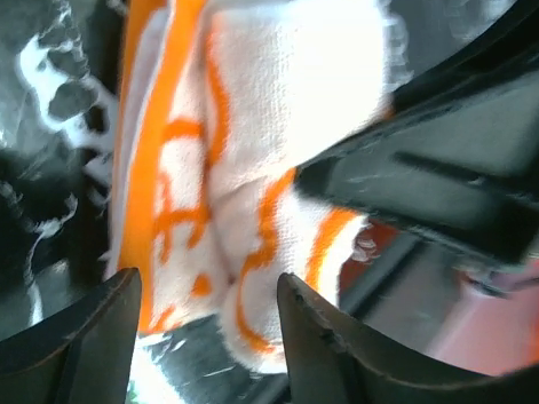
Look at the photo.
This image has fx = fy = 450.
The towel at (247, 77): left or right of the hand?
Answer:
Right
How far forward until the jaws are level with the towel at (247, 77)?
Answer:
1.6 in
